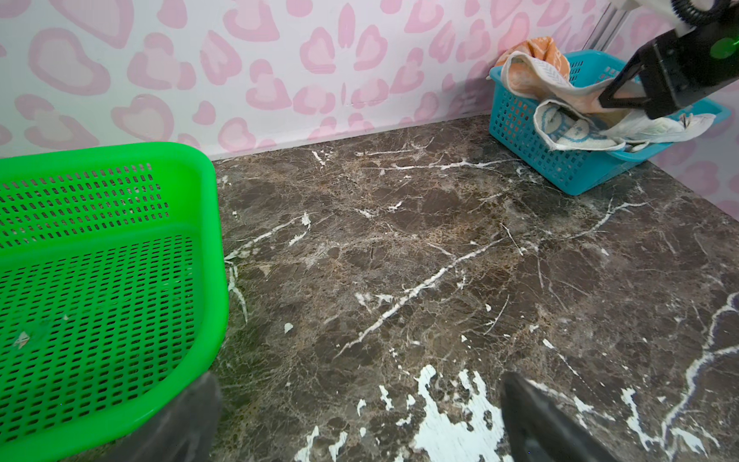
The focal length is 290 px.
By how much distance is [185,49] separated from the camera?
36.0 centimetres

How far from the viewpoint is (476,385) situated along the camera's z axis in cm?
29.4

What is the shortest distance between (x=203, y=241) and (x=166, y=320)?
110 mm

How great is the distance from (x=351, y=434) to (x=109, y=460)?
232mm

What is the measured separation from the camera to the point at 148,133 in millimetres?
408

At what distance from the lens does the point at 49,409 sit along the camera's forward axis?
8.91 inches

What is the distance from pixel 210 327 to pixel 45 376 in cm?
18.7

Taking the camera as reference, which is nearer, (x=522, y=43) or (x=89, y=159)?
(x=89, y=159)

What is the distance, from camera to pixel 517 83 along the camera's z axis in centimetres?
44.0

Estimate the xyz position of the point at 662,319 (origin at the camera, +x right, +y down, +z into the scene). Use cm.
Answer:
(35.7, 10.0, 37.0)

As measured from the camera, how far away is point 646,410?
0.992 feet

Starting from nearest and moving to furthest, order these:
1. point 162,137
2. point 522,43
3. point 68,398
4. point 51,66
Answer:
point 68,398
point 51,66
point 162,137
point 522,43

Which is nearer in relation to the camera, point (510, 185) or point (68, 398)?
point (68, 398)

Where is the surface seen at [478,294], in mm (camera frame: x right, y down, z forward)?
(131, 72, 356)

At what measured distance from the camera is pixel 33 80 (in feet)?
1.037

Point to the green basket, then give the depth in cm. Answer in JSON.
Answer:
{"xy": [206, 235], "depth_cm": 24.0}

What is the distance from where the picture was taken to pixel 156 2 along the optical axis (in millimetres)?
319

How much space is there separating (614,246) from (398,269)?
0.330m
